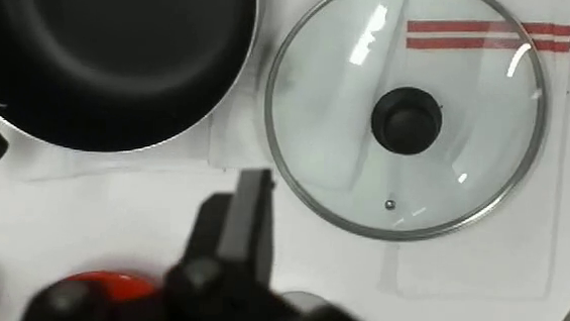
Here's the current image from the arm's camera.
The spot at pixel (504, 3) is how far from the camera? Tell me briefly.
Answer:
About 61.7 centimeters from the camera.
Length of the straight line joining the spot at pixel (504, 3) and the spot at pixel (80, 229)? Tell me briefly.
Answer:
Straight line: 44.7 centimeters.
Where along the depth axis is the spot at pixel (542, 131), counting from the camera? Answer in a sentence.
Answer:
It's 64.9 centimeters away.
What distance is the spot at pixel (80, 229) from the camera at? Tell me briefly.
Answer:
73.0 centimeters from the camera.
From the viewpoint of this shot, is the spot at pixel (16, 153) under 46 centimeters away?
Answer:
nope
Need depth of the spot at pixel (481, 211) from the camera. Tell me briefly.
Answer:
Close to 68.1 centimeters.
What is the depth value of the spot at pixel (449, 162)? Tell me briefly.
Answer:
67.2 centimeters.
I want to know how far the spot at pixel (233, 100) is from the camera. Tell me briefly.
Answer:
66.7 centimeters or so.
